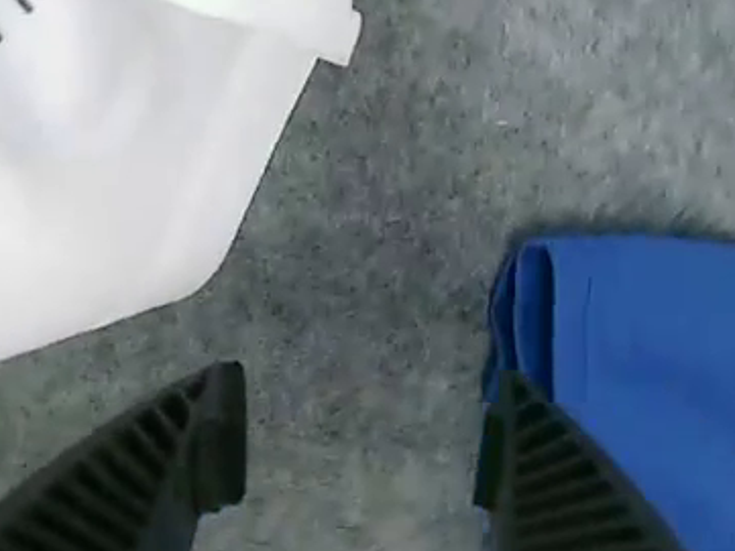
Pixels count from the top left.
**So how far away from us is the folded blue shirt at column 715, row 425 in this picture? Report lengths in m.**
0.266 metres.

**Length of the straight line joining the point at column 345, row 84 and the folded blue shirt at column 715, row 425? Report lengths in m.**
0.144 metres.

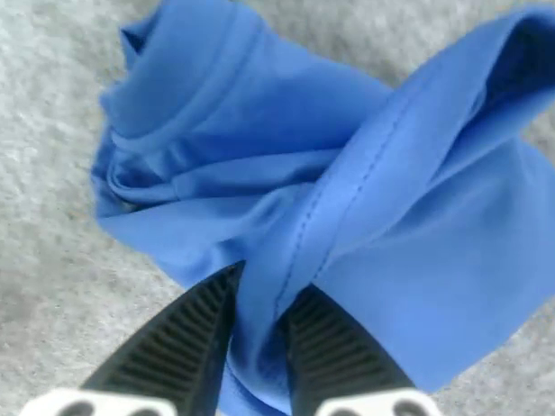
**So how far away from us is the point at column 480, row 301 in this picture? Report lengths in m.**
0.150 metres.

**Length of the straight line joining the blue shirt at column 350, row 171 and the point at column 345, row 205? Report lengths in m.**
0.007 metres.

